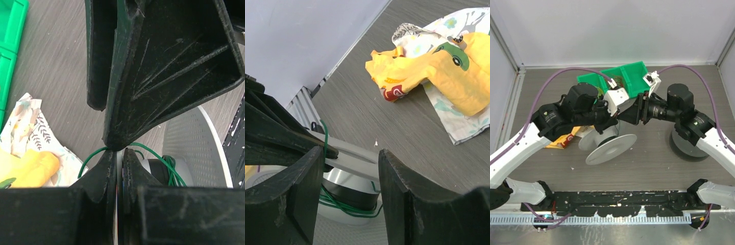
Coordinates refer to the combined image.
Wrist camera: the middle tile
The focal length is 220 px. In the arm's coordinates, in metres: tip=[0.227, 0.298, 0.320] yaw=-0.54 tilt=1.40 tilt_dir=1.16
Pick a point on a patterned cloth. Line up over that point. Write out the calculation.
Patterned cloth: pixel (442, 71)
Spot straight below the gripper: (466, 203)
Gap right in the image: about 0.032 m, after correcting for the viewing angle (in raw pixels, the point is left of the landing spot)
Gap up in the image: about 0.196 m
Image right, in the arm's axes = (cos(yaw), sin(yaw)) = (cos(-0.54), sin(-0.54)) = (0.858, -0.514)
Image up, in the arm's axes = (-sin(yaw), cos(yaw)) = (0.514, 0.858)
Move = gap right * image right + gap up * image up = 0.032 * (0.858, -0.514) + 0.196 * (0.514, 0.858) = (0.128, 0.152) m
Target = tip + move = (0.227, 0.298) + (0.128, 0.152) = (0.355, 0.450) m
Length of the move = sqrt(0.128^2 + 0.152^2) = 0.199 m
Lined up before the move (within 0.02 m)? 0.199 >= 0.02, so no
